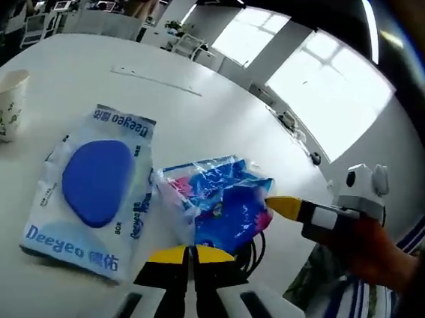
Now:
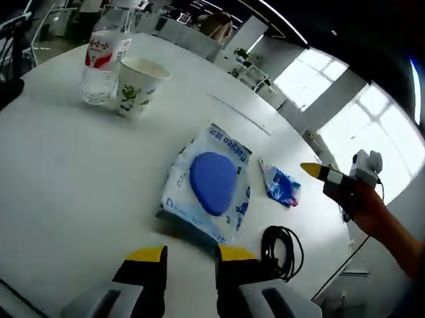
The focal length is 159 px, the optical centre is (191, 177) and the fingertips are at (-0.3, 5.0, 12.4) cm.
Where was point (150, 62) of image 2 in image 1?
[14, 74]
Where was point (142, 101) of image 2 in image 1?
[10, 119]
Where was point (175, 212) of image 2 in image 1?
[33, 247]
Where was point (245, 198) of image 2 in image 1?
[147, 187]
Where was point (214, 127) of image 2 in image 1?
[100, 108]
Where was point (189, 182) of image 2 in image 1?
[61, 193]
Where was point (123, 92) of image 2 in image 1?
out of view
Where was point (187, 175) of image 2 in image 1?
[59, 184]
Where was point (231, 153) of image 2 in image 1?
[126, 131]
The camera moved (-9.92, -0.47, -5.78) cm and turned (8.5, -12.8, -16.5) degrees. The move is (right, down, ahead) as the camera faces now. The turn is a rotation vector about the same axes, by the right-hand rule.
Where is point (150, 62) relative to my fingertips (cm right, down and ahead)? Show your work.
Match in image 1: (14, 74)
Lens distortion: too large to triangulate
Depth by eye ≈ 18.4 cm
Right of the camera ≈ -6.1 cm
Down from the camera ≈ -17.0 cm
From the fingertips = (right, down, depth) - fingertips = (-6.1, -17.0, 18.4) - (-0.3, 5.0, 12.4) = (-5.8, -22.0, 6.0) cm
Between the fingers? no
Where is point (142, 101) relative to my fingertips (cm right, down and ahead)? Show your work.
Match in image 1: (10, 119)
Lens distortion: too large to triangulate
Depth by eye ≈ 19.0 cm
Right of the camera ≈ -6.6 cm
Down from the camera ≈ -10.2 cm
From the fingertips = (right, down, depth) - fingertips = (-6.6, -10.2, 19.0) - (-0.3, 5.0, 12.4) = (-6.3, -15.2, 6.6) cm
Between the fingers? no
